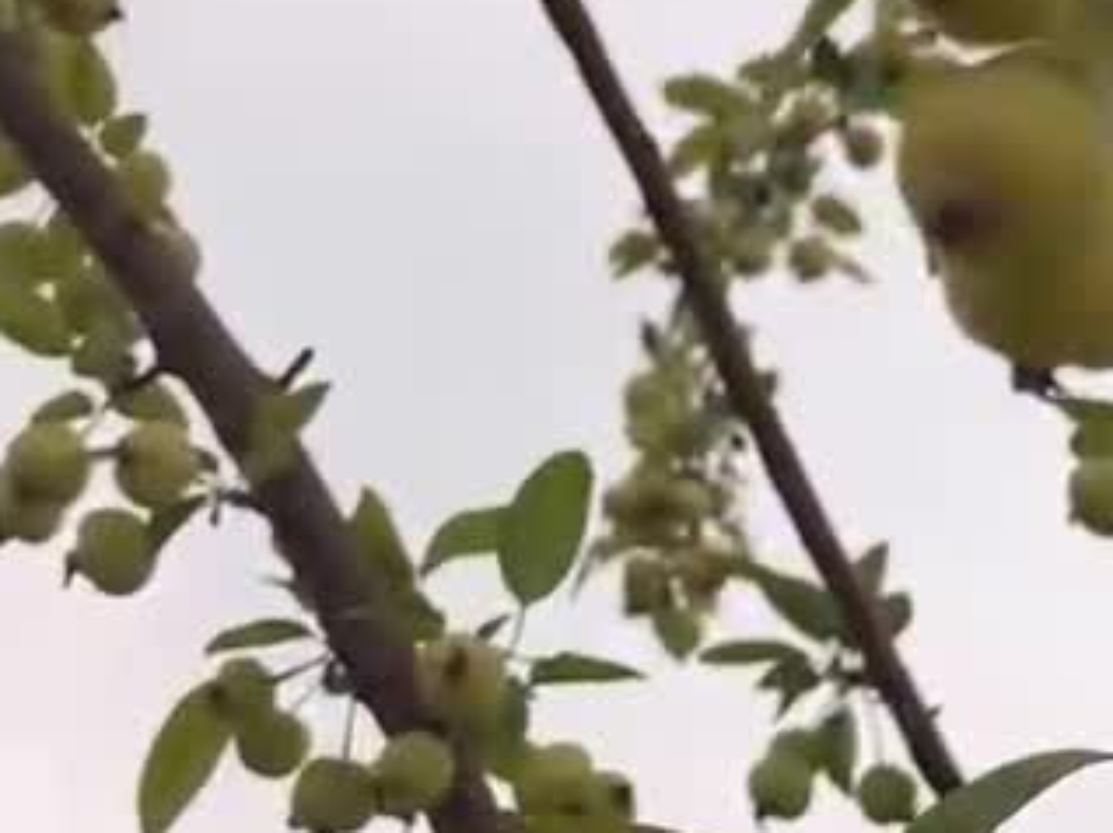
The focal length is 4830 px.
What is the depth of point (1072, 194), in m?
0.610
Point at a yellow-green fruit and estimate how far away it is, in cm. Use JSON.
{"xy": [1006, 166], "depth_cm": 60.6}
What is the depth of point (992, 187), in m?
0.605
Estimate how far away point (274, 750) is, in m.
1.250
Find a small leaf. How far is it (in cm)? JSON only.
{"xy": [967, 824], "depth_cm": 88.6}
